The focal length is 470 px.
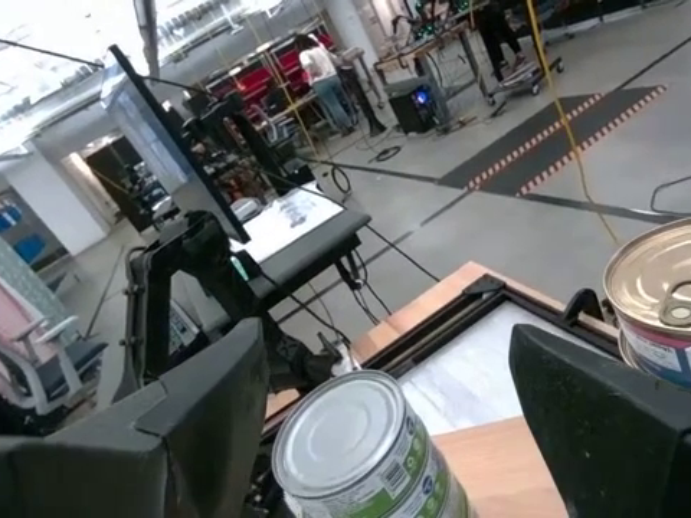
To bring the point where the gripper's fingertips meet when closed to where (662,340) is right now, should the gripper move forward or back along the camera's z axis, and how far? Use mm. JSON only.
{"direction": "forward", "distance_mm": 86}

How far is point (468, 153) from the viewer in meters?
3.990

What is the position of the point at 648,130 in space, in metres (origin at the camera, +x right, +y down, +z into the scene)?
(1.891, -0.805, 2.862)

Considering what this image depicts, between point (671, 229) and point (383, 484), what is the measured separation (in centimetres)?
19.6

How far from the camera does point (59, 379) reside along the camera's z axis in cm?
259.4

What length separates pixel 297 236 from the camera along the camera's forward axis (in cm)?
118.9

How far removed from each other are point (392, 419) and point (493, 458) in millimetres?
219

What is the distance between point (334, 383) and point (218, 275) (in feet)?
1.366

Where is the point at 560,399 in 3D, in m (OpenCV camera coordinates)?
(0.041, 0.027, 0.087)

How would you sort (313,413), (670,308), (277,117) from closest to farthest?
(670,308)
(313,413)
(277,117)

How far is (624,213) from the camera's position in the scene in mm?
2302

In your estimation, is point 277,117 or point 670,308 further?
point 277,117

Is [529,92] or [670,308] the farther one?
[529,92]

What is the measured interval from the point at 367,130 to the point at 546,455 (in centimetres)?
579.4

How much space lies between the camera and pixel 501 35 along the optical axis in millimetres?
4721

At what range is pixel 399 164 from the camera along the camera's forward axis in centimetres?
463.4

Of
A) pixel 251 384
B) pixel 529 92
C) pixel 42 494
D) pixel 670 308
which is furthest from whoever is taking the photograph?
pixel 529 92

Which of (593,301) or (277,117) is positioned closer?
(593,301)

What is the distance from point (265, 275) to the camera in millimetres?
1068

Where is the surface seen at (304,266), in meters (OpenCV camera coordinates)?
(-0.093, 0.018, 1.064)

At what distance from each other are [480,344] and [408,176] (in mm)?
3618

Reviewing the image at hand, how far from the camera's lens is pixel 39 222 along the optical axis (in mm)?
4977

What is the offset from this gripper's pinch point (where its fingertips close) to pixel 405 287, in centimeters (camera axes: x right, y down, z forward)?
(33.8, 14.5, 261.7)

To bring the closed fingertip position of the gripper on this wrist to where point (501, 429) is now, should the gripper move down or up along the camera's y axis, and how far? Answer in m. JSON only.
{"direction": "down", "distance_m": 0.143}

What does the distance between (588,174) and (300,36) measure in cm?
368.1

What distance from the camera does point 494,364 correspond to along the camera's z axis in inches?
27.70

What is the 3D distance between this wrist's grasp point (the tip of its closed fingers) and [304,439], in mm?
181
